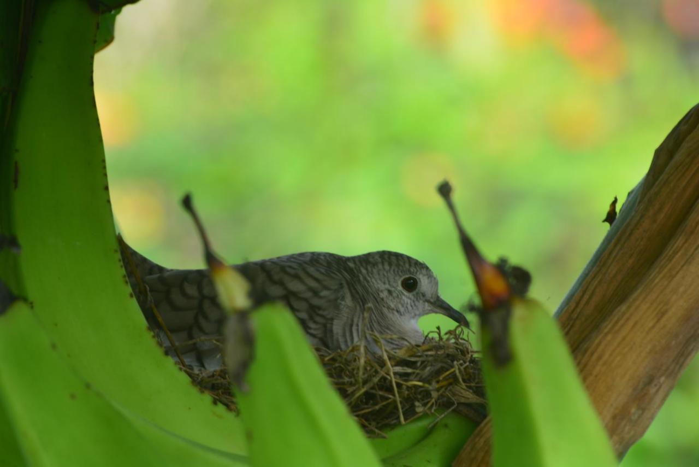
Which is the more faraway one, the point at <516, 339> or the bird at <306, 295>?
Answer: the bird at <306, 295>
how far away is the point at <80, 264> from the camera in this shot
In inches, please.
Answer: roughly 16.8in
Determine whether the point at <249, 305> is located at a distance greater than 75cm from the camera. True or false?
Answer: false
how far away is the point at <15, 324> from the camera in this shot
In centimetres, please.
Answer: roughly 36.4cm
